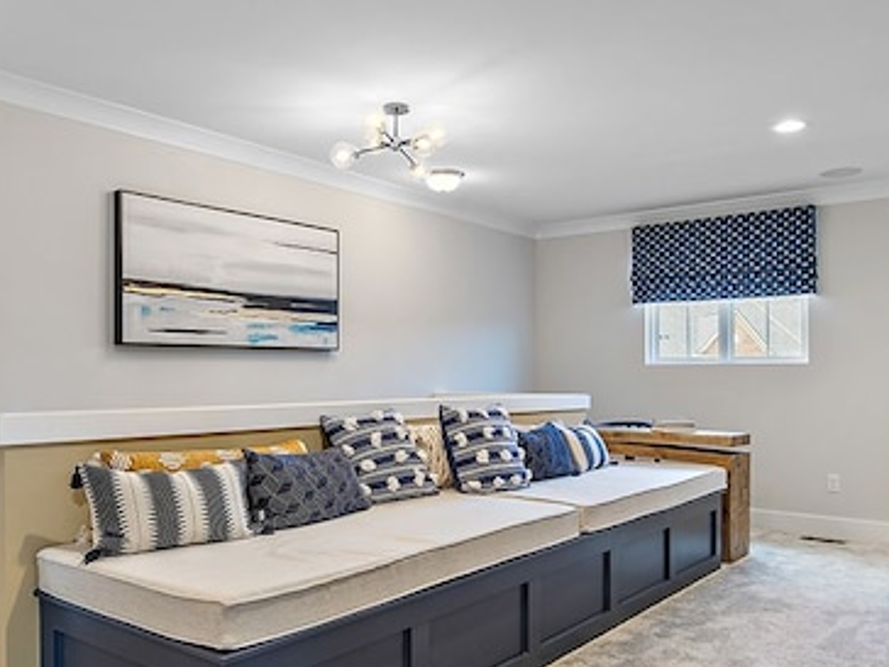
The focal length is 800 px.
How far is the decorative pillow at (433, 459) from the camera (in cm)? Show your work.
Edges: (423, 421), (445, 488)
Actual size ≈ 34.8 cm
Size in pixels = √((445 - 423)² + (488 - 421)²) = 71 px
Distance = focal length × actual size / size in pixels = 800 × 34.8 / 71 = 392.1 cm
